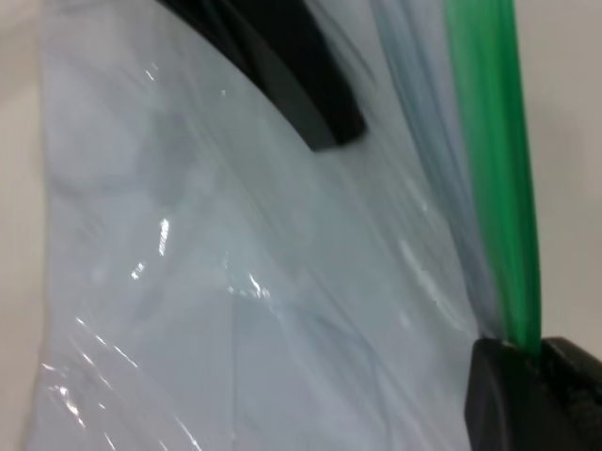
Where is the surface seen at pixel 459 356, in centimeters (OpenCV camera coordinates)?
(6.1, 4.7, 21.4)

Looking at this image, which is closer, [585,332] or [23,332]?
[585,332]

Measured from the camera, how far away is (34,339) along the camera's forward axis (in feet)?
0.80

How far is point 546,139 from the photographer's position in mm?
219

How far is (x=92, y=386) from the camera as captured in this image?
0.774 ft

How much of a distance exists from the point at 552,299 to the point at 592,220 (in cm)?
3.3

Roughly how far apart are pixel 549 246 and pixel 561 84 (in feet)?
0.22

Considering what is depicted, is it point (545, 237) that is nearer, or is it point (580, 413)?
point (580, 413)

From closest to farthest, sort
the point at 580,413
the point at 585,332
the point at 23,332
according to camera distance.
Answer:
the point at 580,413 < the point at 585,332 < the point at 23,332

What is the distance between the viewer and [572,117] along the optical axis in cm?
22.0

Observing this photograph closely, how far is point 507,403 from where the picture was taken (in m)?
0.10

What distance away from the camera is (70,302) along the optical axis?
0.814ft

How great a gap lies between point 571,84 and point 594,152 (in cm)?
3.0

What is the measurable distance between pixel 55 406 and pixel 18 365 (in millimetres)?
25

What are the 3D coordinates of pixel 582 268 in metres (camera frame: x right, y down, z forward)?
(0.101, 0.013, 0.203)

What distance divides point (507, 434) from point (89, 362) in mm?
193

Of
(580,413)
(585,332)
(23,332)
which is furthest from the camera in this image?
(23,332)

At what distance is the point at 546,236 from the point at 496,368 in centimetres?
11.5

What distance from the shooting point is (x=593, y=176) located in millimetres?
212

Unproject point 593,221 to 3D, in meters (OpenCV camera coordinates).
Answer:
(0.107, -0.003, 0.207)

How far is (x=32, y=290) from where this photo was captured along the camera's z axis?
25.1 centimetres

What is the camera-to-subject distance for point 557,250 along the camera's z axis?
0.679ft
